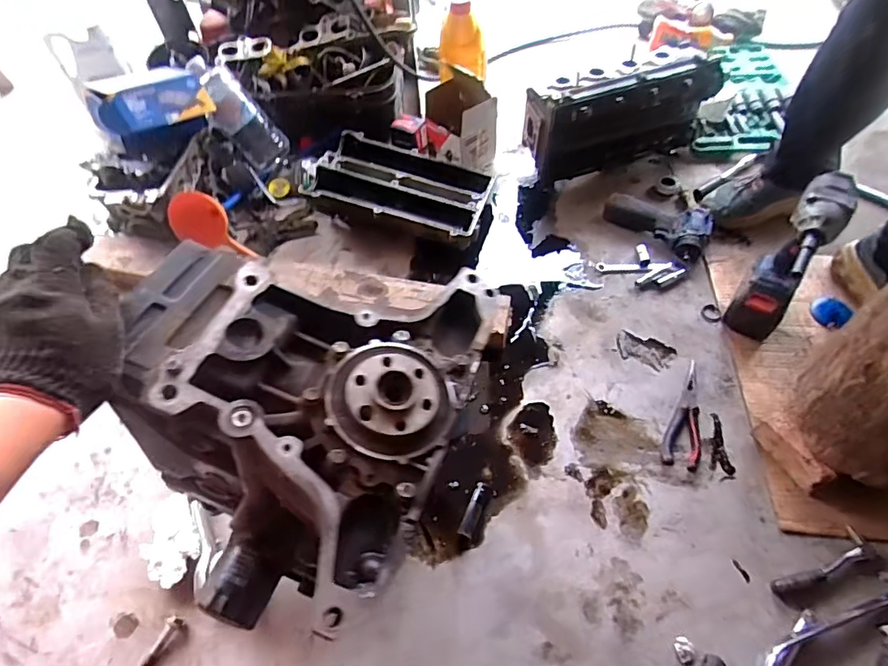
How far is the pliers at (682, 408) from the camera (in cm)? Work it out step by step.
Edge pixels: (691, 359), (691, 470)
True size across the line of sight ≈ 17.7 cm
Apparent size = 470 - 359 = 111 px
Focal length ≈ 500 px
Depth = focal length × true size / apparent size = 500 × 17.7 / 111 = 79.7 cm
